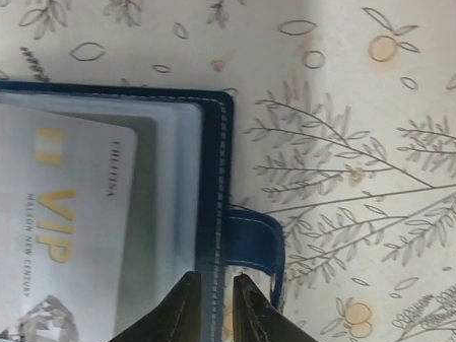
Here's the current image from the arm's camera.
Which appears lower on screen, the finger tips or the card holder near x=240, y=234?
the finger tips

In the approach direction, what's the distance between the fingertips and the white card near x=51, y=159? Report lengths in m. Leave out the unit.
0.024

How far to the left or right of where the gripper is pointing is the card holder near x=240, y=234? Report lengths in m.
right by 0.009

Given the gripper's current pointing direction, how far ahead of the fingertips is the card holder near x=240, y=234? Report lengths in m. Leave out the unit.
0.020

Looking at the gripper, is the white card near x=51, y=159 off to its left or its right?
left

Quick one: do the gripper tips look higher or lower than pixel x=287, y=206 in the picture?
lower

